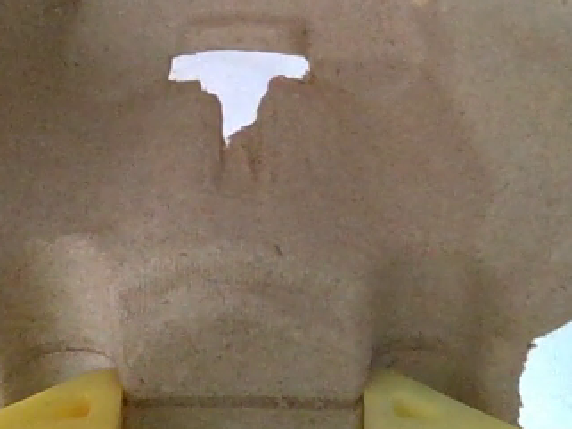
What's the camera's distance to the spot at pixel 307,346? About 8.4 centimeters from the camera.
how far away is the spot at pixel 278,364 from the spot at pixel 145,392 Best guess: 1.7 centimeters.
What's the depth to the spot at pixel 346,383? It's 8.6 centimeters away.
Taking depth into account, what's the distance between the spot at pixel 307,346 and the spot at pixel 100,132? Just about 4.3 centimeters.
